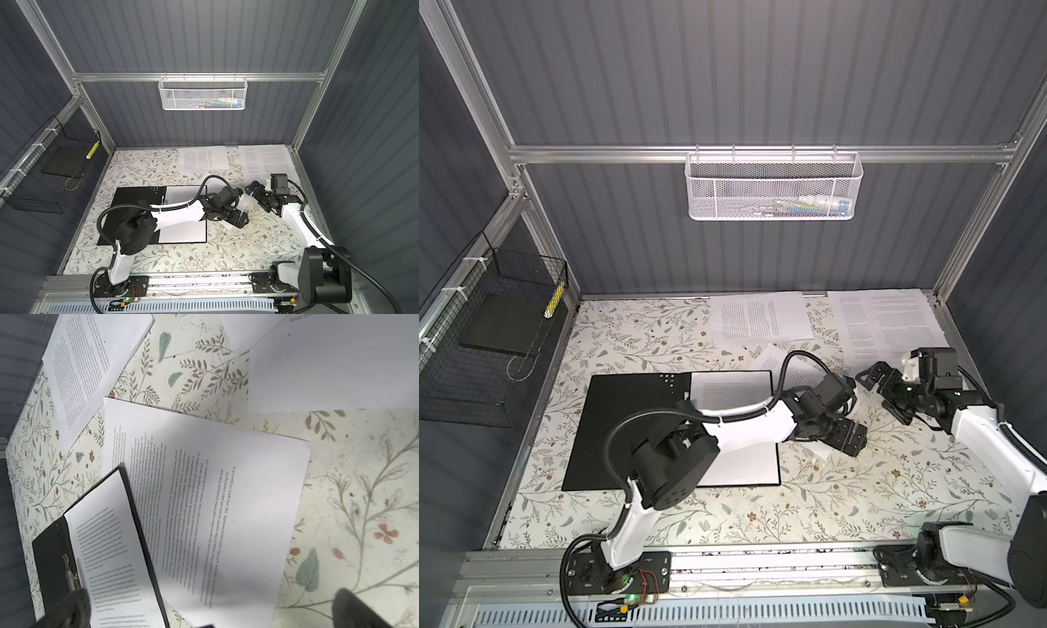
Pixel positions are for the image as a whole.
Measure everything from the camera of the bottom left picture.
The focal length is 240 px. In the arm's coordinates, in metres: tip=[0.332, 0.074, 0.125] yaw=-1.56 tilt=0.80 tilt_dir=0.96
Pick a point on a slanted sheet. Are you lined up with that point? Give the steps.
Slanted sheet: at (216, 508)
Going straight down, the gripper lands at: (307, 530)
Offset right in the picture ~ -0.088 m
Offset up in the picture ~ 0.005 m
Picture right, in the arm's axes = (cos(yaw), sin(yaw)) = (cos(-1.56), sin(-1.56)) = (0.011, -1.000)
Picture up, in the arm's axes = (-sin(yaw), cos(yaw)) = (1.000, 0.011)
Move = offset right * picture right + offset up * picture up = -0.088 * (0.011, -1.000) + 0.005 * (1.000, 0.011) = (0.004, 0.088) m
New position = tip + move = (0.332, 0.074) + (0.004, 0.088) = (0.336, 0.162) m
Distance to move = sqrt(0.004**2 + 0.088**2) = 0.088 m
Lined up (within 0.02 m)? 0.088 >= 0.02, so no
